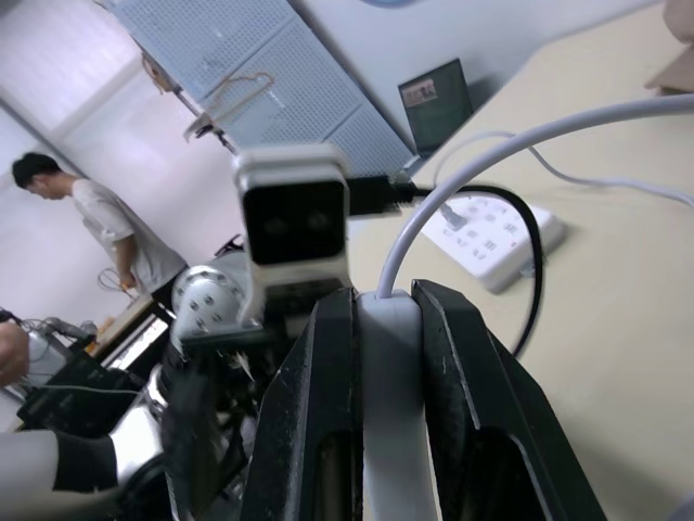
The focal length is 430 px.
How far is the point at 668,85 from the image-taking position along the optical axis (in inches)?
16.07

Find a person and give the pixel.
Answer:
[121, 226]

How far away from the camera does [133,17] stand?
1.339 metres

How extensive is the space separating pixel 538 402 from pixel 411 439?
0.032 meters

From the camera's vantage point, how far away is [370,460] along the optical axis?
0.088 m

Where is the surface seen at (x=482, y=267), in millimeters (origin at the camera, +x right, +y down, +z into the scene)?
(127, 7, 388)

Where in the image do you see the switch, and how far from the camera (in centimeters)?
[385,422], 8.7 centimeters

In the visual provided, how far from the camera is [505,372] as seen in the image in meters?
0.065

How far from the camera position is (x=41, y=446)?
11.31 inches

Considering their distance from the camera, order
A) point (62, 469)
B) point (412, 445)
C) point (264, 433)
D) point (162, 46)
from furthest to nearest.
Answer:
point (162, 46)
point (62, 469)
point (412, 445)
point (264, 433)

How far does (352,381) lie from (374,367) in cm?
2.2

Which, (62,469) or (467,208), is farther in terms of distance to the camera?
(467,208)

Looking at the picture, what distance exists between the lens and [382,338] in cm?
8.6

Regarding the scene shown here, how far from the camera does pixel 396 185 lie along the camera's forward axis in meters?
0.181

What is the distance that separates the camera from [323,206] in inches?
6.63

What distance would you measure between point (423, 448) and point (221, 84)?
156.3 centimetres

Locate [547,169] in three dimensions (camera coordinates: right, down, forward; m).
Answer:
(0.225, -0.099, 0.466)

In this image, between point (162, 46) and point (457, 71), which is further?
point (162, 46)
